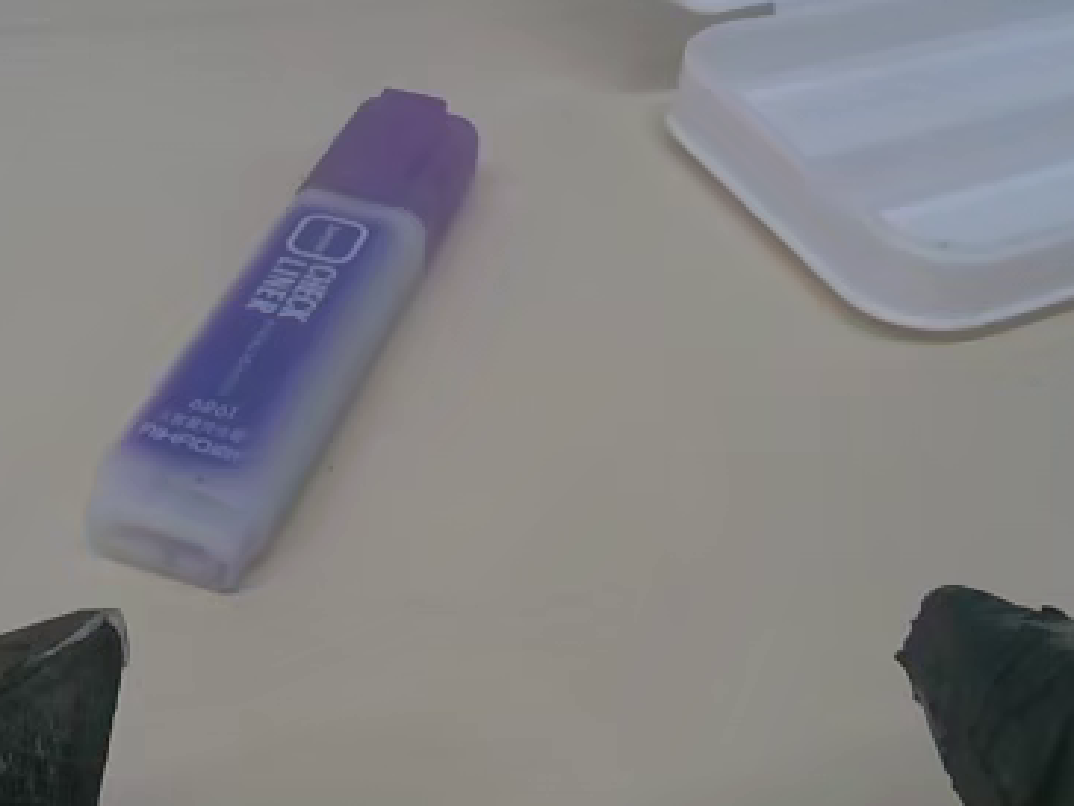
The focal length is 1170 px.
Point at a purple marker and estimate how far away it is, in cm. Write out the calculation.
Position in the image: (284, 332)
Edges: (222, 295), (357, 385)
Size in pixels = √((357 - 222)² + (385 - 295)²) = 162 px
Actual size ≈ 2.5 cm
Depth = focal length · actual size / size in pixels = 1170 · 2.5 / 162 = 18.1 cm
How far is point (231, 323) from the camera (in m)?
0.177
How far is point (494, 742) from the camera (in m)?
0.143
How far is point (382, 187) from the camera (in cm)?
20.2
